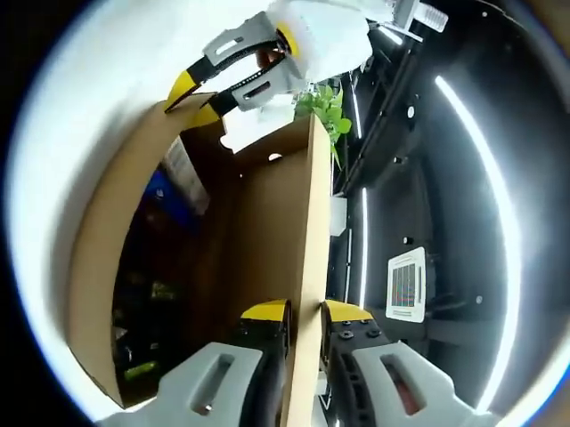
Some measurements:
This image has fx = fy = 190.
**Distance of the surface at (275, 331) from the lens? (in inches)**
Approx. 3.0 inches

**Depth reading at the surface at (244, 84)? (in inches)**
Approx. 5.4 inches

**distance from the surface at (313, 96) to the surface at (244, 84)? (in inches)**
Approx. 23.0 inches

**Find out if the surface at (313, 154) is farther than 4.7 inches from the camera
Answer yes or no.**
Yes

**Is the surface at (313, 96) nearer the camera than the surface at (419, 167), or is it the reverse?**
The surface at (313, 96)

